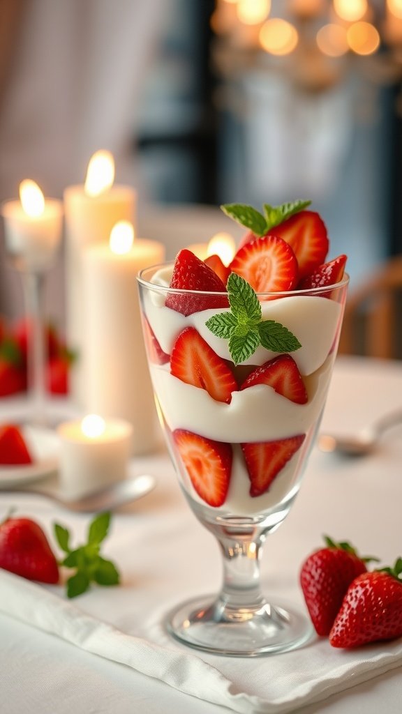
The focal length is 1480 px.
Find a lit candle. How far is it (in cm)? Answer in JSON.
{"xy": [86, 232], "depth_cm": 106.6}
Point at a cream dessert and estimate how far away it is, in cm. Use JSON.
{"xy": [245, 362], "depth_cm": 64.1}
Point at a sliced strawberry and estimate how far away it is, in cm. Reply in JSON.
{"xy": [206, 465], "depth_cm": 66.9}
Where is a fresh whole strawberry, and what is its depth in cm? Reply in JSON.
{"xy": [329, 581], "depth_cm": 68.4}
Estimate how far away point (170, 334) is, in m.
0.660
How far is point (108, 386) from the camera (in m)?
1.000
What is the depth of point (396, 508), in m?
0.851
